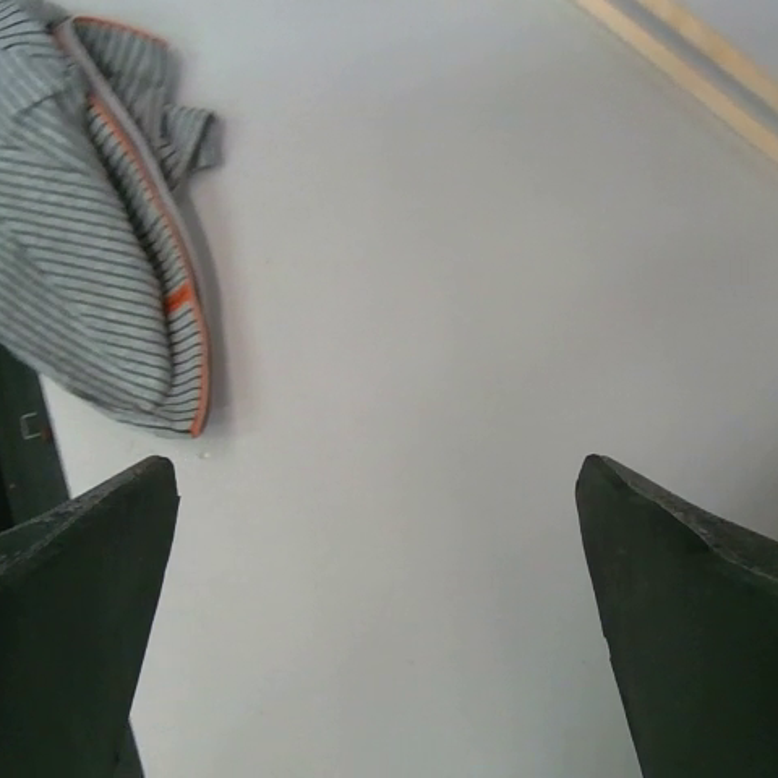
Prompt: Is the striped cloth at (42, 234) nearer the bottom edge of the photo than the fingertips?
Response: no

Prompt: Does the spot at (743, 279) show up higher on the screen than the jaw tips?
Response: yes

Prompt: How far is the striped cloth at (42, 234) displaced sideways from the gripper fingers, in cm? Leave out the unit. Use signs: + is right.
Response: -17.7

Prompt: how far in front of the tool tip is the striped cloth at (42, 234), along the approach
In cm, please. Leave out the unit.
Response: 21.1

